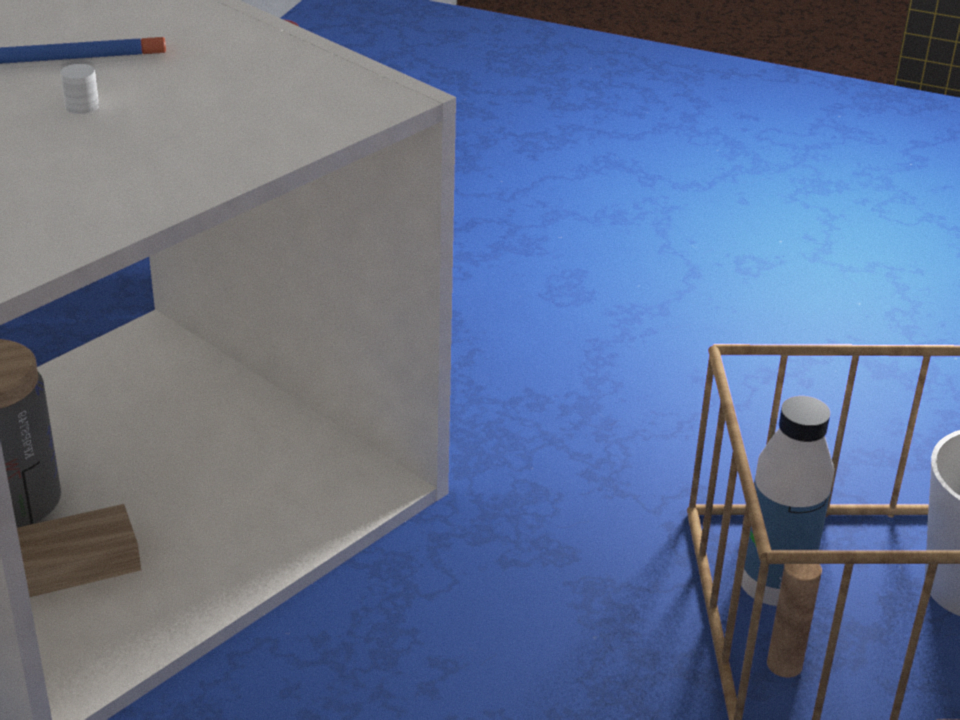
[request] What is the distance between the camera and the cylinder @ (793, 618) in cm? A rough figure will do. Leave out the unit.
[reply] 98
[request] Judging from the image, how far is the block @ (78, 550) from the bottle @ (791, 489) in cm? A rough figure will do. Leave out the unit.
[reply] 45
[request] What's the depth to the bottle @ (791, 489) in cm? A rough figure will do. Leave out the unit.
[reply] 100
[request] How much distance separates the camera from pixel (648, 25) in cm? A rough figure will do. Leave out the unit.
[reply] 353
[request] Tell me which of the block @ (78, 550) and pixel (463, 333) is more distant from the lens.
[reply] pixel (463, 333)
